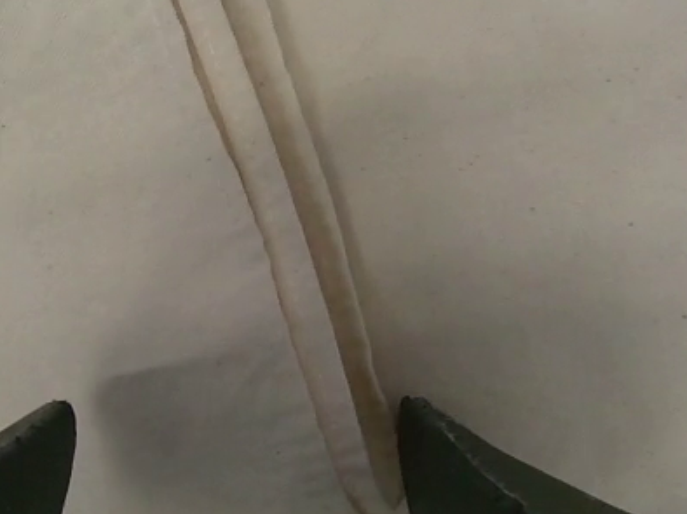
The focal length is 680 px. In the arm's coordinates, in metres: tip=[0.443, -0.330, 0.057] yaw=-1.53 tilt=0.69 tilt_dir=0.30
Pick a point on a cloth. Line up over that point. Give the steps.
Cloth: at (238, 161)
Where the gripper would land: (247, 395)
Offset right in the picture ≈ -0.001 m
Offset up in the picture ≈ 0.052 m
Picture right, in the arm's axes = (cos(yaw), sin(yaw)) = (cos(-1.53), sin(-1.53)) = (0.041, -0.999)
Picture up, in the arm's axes = (-sin(yaw), cos(yaw)) = (0.999, 0.041)
Move = offset right × picture right + offset up × picture up = -0.001 × (0.041, -0.999) + 0.052 × (0.999, 0.041) = (0.052, 0.003) m
Target = tip + move = (0.443, -0.330) + (0.052, 0.003) = (0.495, -0.327) m
Distance to move = √(0.052² + 0.003²) = 0.052 m
Already lined up (within 0.02 m)? 0.052 ≥ 0.02, so no
